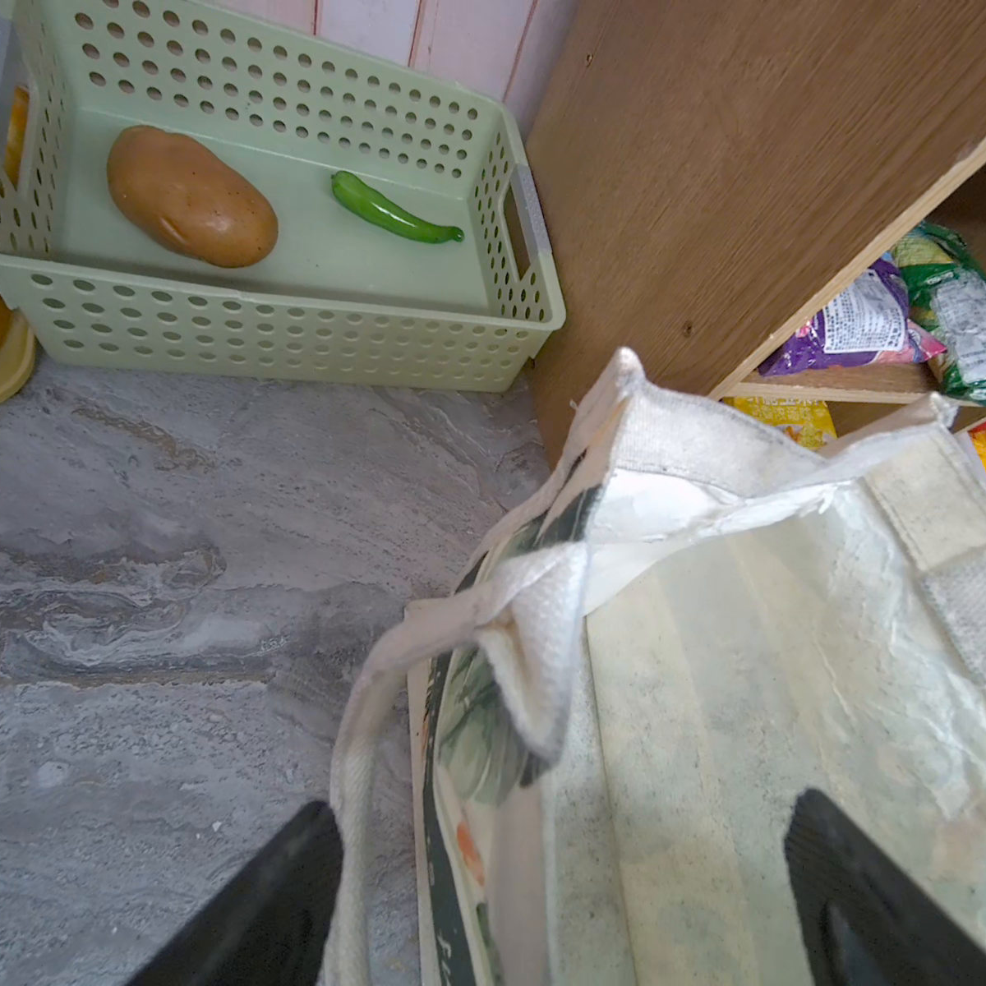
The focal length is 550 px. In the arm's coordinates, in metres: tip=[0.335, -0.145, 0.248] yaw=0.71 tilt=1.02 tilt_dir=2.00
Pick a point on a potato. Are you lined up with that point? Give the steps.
Potato: pixel (192, 203)
Spot straight below the gripper: (370, 828)
Offset right in the image ≈ -0.151 m
Offset up in the image ≈ 0.301 m
Image right, in the arm's axes = (cos(yaw), sin(yaw)) = (cos(0.71), sin(0.71)) = (0.758, 0.652)
Image up, in the arm's axes = (-sin(yaw), cos(yaw)) = (-0.652, 0.758)
Move = offset right * image right + offset up * image up = -0.151 * (0.758, 0.652) + 0.301 * (-0.652, 0.758) = (-0.311, 0.130) m
New position = tip + move = (0.335, -0.145) + (-0.311, 0.130) = (0.024, -0.015) m
Length of the move = sqrt((-0.311)^2 + 0.130^2) = 0.337 m
Lined up (within 0.02 m)? 0.337 >= 0.02, so no
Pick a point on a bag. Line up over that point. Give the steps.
Bag: pixel (933, 693)
Spot straight below the gripper: (370, 828)
Offset right in the image ≈ 0.150 m
Offset up in the image ≈ 0.036 m
Image right, in the arm's axes = (cos(yaw), sin(yaw)) = (cos(0.71), sin(0.71)) = (0.758, 0.652)
Image up, in the arm's axes = (-sin(yaw), cos(yaw)) = (-0.652, 0.758)
Move = offset right * image right + offset up * image up = 0.150 * (0.758, 0.652) + 0.036 * (-0.652, 0.758) = (0.090, 0.125) m
New position = tip + move = (0.335, -0.145) + (0.090, 0.125) = (0.425, -0.020) m
Length of the move = sqrt(0.090^2 + 0.125^2) = 0.154 m
Lined up to begin with (within 0.02 m)? 0.154 >= 0.02, so no
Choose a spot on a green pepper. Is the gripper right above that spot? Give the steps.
Green pepper: pixel (357, 196)
Spot straight below the gripper: (370, 828)
Offset right in the image ≈ -0.070 m
Offset up in the image ≈ 0.386 m
Image right, in the arm's axes = (cos(yaw), sin(yaw)) = (cos(0.71), sin(0.71)) = (0.758, 0.652)
Image up, in the arm's axes = (-sin(yaw), cos(yaw)) = (-0.652, 0.758)
Move = offset right * image right + offset up * image up = -0.070 * (0.758, 0.652) + 0.386 * (-0.652, 0.758) = (-0.305, 0.247) m
New position = tip + move = (0.335, -0.145) + (-0.305, 0.247) = (0.030, 0.102) m
Length of the move = sqrt((-0.305)^2 + 0.247^2) = 0.392 m
Lined up (within 0.02 m)? 0.392 >= 0.02, so no
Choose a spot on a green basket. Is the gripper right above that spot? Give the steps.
Green basket: pixel (374, 316)
Spot straight below the gripper: (370, 828)
Offset right in the image ≈ -0.044 m
Offset up in the image ≈ 0.240 m
Image right, in the arm's axes = (cos(yaw), sin(yaw)) = (cos(0.71), sin(0.71)) = (0.758, 0.652)
Image up, in the arm's axes = (-sin(yaw), cos(yaw)) = (-0.652, 0.758)
Move = offset right * image right + offset up * image up = -0.044 * (0.758, 0.652) + 0.240 * (-0.652, 0.758) = (-0.190, 0.153) m
New position = tip + move = (0.335, -0.145) + (-0.190, 0.153) = (0.145, 0.008) m
Length of the move = sqrt((-0.190)^2 + 0.153^2) = 0.244 m
Lined up (within 0.02 m)? 0.244 >= 0.02, so no
